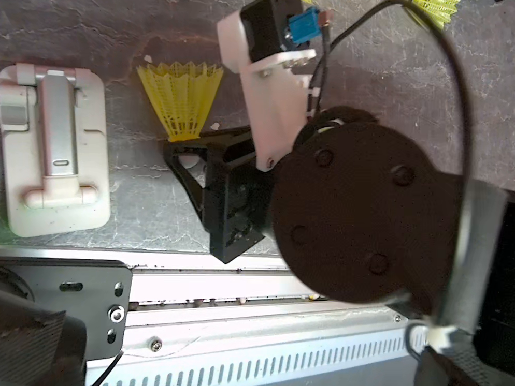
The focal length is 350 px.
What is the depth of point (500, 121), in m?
0.648
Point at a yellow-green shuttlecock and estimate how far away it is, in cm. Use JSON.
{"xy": [180, 87], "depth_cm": 27.2}
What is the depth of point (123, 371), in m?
0.293
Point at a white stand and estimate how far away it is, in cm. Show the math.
Location: (53, 113)
Opposite edges: (49, 67), (59, 232)
Size in pixels = sqrt((59 - 49)^2 + (232 - 67)^2) = 165 px
True size ≈ 10.7 cm
Depth = focal length * true size / size in pixels = 350 * 10.7 / 165 = 22.7 cm
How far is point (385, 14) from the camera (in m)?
0.451
